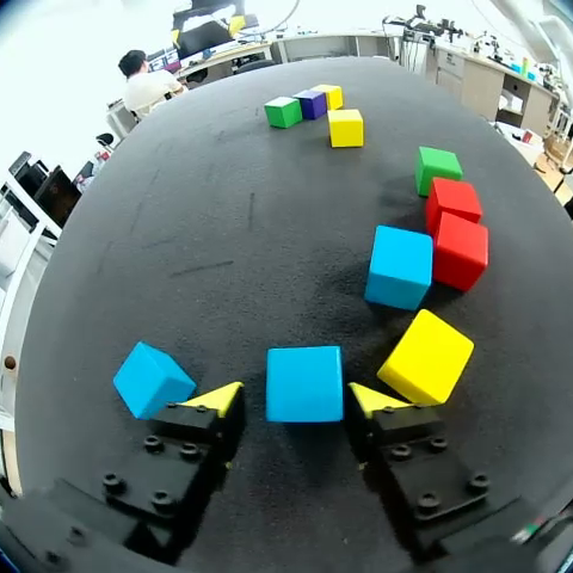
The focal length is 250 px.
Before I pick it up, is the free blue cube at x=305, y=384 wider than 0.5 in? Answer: Yes.
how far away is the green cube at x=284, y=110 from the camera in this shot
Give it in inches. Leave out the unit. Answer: 9
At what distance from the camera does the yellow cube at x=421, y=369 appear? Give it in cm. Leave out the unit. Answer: 9
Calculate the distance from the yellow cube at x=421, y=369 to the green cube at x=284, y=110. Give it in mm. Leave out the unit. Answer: 280
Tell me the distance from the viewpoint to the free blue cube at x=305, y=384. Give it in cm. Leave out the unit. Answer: 9
